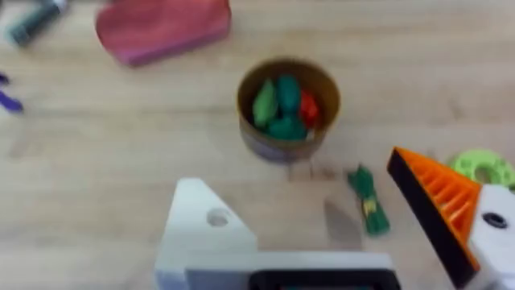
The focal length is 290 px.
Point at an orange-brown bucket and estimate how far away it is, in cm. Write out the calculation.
Location: (276, 150)
Endpoints: (288, 58), (288, 161)
Size in the image = 161 - 58 = 103 px
Actual size ≈ 15.1 cm
Distance = focal length · actual size / size in the image = 290 · 15.1 / 103 = 42.5 cm
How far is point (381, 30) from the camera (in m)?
0.593
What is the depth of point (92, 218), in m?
0.422
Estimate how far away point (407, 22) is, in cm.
60.2
